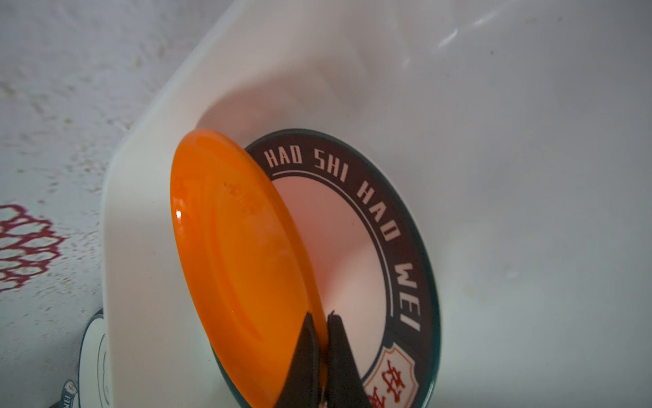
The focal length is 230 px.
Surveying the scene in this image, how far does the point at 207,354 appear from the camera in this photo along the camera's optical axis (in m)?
0.19

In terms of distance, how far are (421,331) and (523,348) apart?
1.57 inches

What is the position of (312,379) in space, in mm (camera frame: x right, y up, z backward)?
(-3, -46, -63)

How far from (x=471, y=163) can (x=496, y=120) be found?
19 mm

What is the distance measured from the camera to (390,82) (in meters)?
0.12

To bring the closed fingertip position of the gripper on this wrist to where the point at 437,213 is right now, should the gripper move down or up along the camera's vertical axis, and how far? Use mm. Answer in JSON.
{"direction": "up", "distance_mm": 44}

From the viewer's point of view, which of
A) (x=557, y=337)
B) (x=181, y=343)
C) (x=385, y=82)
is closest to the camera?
(x=557, y=337)

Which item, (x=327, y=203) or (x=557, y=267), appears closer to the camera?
(x=557, y=267)

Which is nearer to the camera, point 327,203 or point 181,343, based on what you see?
point 327,203

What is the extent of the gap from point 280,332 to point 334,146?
0.335 ft

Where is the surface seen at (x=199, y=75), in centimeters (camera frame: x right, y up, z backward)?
(-6.2, 5.7, -11.2)

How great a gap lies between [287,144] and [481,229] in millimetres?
112

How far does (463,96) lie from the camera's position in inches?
4.11

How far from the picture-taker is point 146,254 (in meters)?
0.18

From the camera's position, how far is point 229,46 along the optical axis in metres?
0.10

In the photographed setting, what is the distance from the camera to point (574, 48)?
0.283 ft

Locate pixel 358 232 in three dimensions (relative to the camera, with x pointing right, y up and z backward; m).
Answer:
(0.019, -0.018, -0.128)

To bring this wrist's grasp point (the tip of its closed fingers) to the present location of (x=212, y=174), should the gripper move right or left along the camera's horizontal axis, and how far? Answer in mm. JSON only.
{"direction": "left", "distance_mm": 64}

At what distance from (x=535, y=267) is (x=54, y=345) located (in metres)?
0.59

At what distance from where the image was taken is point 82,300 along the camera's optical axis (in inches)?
11.96

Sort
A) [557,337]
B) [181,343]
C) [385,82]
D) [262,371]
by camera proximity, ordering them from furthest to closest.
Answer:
[181,343]
[262,371]
[385,82]
[557,337]

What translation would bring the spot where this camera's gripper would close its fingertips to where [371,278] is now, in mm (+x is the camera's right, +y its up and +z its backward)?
(27, 9, -33)

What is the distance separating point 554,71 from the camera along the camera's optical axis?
0.09m

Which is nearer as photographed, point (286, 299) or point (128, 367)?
point (286, 299)

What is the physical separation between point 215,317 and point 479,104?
0.664ft

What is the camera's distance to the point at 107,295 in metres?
0.16

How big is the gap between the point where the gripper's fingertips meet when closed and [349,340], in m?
0.05
